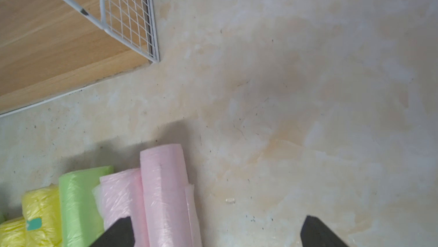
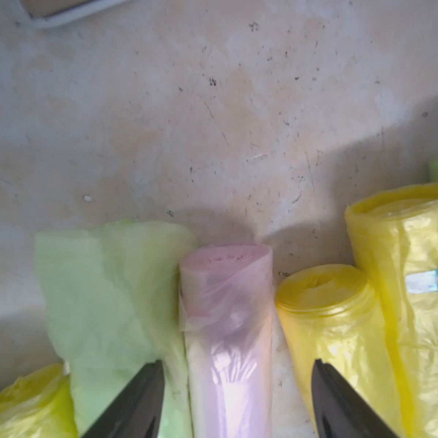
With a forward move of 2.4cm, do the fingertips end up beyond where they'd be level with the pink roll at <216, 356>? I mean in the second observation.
yes
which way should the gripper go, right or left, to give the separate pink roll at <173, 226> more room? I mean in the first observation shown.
right
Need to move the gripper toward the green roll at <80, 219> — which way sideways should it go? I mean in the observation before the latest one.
left
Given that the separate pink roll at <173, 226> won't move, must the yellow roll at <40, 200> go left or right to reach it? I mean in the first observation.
right
